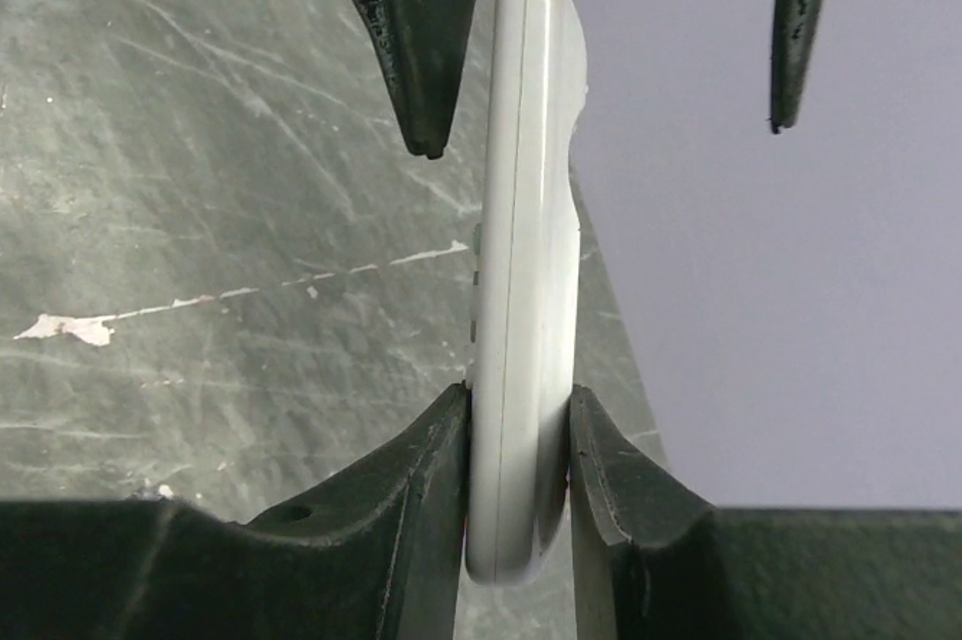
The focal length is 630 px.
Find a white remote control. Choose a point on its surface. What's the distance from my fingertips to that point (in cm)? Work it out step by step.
Where the fingertips would meet: pixel (519, 397), depth ≈ 14.9 cm
White remote control: pixel (525, 281), depth ≈ 12.4 cm
Forward = object depth − fingertip depth = 12.4 − 14.9 = -2.5 cm
Right of the fingertips ≈ 0.2 cm
Down from the fingertips ≈ -2.6 cm
Distance = √(forward² + right² + down²) = √((-2.5)² + 0.2² + (-2.6)²) = 3.6 cm
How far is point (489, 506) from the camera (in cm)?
12.2
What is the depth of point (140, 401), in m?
0.286
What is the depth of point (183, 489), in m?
0.292
